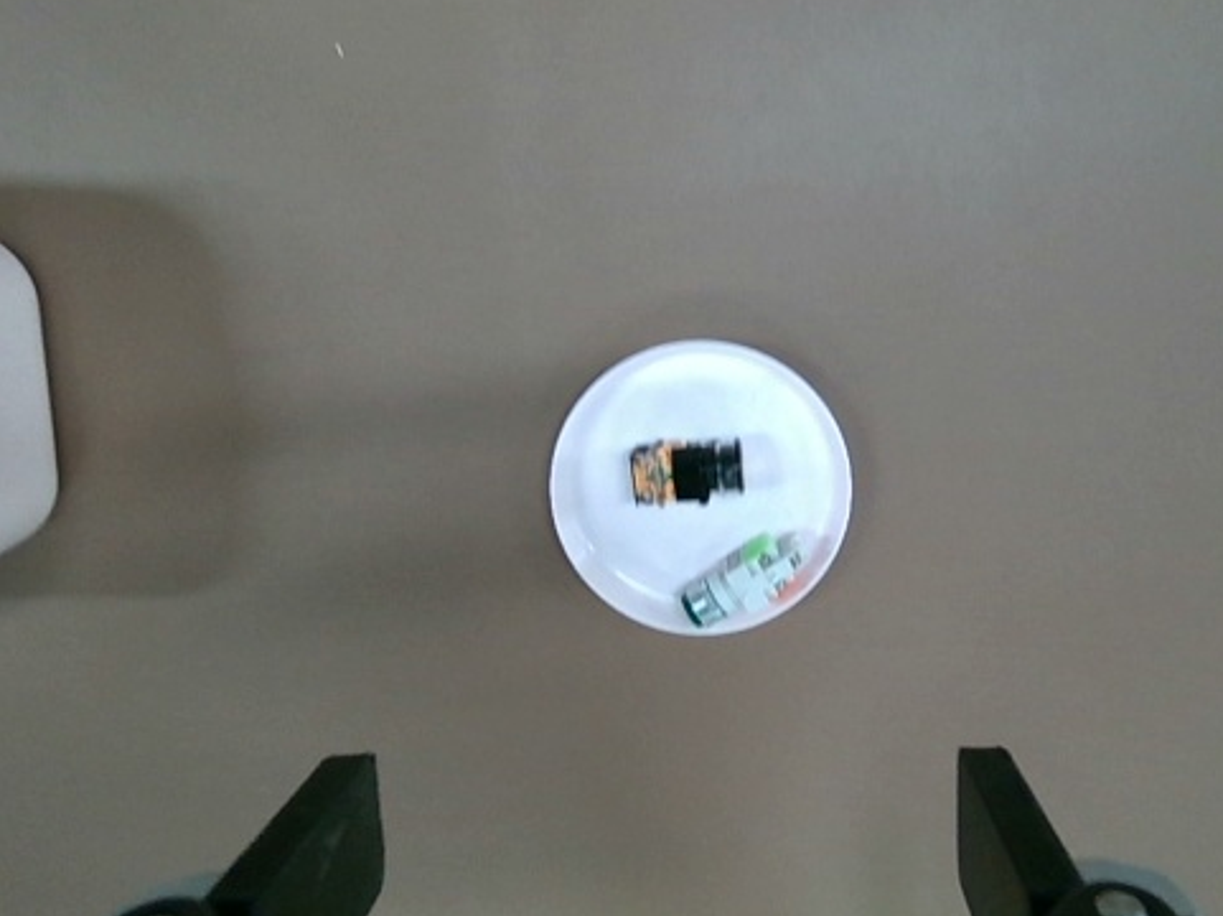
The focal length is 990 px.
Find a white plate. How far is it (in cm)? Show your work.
Location: (695, 388)
Edge pixels: (550, 488), (850, 488)
Apparent span = 850 - 550 = 300 px
True span: about 18.4 cm
Depth = focal length * true span / apparent span = 990 * 18.4 / 300 = 60.7 cm
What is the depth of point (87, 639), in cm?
63.8
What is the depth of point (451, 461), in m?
0.617
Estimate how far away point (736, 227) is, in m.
0.591
